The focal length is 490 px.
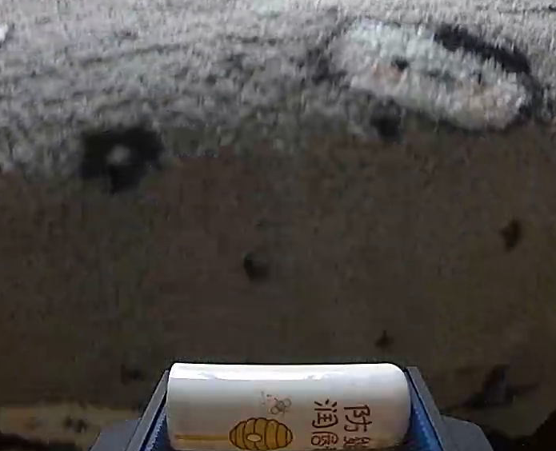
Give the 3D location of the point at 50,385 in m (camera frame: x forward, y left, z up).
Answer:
(0.169, 0.088, -0.060)

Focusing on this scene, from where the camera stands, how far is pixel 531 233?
0.179 m

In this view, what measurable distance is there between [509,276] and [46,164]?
180 millimetres

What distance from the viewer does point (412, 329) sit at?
0.189 m

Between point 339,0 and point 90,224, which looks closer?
point 90,224

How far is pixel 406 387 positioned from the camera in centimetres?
10.1

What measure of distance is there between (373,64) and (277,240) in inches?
3.20

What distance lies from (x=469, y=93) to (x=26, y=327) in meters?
0.189

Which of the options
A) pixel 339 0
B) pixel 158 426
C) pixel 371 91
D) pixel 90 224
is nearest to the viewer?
pixel 158 426

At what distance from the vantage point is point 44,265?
15.3 centimetres

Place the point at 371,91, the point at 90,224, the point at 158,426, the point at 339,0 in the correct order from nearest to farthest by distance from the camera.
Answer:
the point at 158,426 < the point at 90,224 < the point at 371,91 < the point at 339,0

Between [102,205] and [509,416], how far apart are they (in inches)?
9.74

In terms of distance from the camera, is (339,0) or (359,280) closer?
(359,280)

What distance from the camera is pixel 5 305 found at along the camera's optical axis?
153 millimetres

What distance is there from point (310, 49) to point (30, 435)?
0.205 meters

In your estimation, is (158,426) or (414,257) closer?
(158,426)

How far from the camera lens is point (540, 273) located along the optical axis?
0.616ft

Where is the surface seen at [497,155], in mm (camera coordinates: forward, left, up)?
(174, -83, 28)

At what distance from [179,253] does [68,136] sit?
0.190ft

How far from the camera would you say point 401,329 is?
0.617 feet

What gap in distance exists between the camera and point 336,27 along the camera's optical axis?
0.205 metres

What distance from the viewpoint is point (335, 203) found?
16.6cm

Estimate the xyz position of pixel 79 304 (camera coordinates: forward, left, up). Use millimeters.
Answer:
(158, 68, -26)
